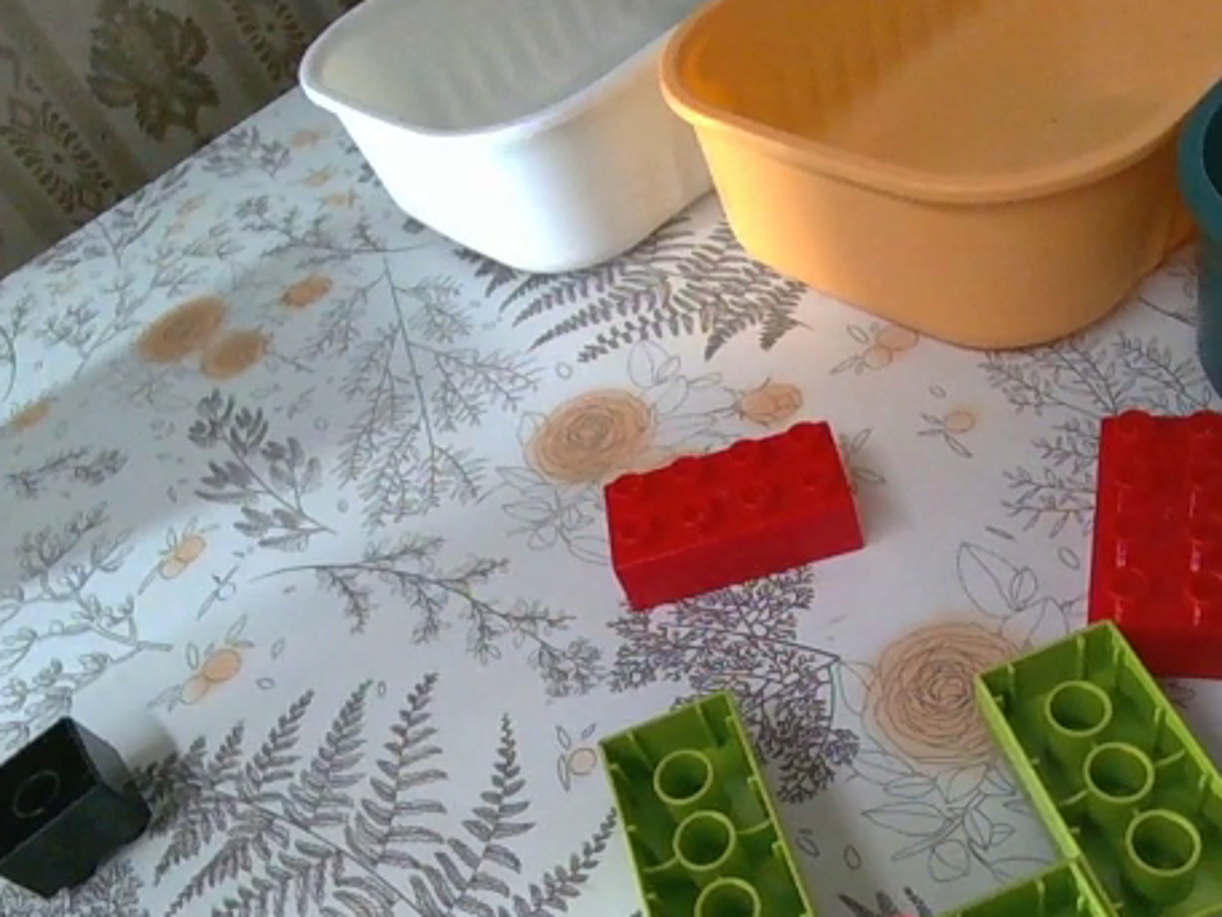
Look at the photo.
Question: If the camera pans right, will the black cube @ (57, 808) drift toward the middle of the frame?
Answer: no

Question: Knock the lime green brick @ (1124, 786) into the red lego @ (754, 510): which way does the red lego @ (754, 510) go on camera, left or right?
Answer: left

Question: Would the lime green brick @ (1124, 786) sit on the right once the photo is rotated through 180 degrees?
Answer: no

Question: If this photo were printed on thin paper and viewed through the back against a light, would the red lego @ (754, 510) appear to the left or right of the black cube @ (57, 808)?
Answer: left

